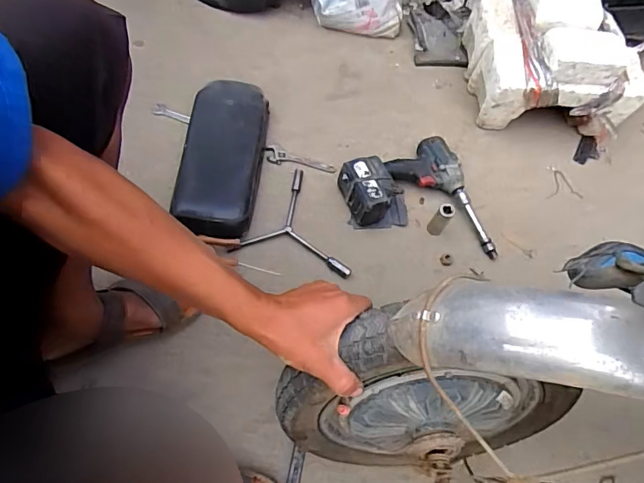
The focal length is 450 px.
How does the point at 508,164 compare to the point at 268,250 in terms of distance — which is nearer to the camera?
the point at 268,250

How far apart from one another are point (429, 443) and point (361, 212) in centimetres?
41.2

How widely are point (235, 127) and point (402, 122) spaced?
1.188 ft

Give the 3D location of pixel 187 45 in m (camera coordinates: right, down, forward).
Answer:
(-0.299, -0.437, 1.002)

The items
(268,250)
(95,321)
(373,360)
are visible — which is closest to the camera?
(373,360)

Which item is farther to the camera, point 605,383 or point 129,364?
point 129,364

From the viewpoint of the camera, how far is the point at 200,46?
1001 millimetres

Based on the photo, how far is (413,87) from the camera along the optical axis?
1028 millimetres

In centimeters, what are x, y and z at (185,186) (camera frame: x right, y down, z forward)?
(-24.0, -9.7, 79.0)

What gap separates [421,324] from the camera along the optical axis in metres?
0.39

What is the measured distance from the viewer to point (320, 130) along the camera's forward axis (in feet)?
3.08

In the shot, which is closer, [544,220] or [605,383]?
[605,383]

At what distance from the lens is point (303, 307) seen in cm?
43.8

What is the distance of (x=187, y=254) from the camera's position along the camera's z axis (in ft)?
1.32

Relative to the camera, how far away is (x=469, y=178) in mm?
928

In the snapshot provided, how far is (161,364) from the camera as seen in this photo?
0.70m

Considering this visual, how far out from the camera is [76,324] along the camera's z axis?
631 millimetres

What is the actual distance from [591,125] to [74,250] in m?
1.03

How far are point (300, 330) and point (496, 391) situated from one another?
0.23m

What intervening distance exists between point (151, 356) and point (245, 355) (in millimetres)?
146

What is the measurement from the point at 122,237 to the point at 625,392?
15.95 inches

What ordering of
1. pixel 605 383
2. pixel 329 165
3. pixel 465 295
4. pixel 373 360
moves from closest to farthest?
pixel 605 383 → pixel 465 295 → pixel 373 360 → pixel 329 165

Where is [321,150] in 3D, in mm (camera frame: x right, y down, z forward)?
(-1, -185, 914)
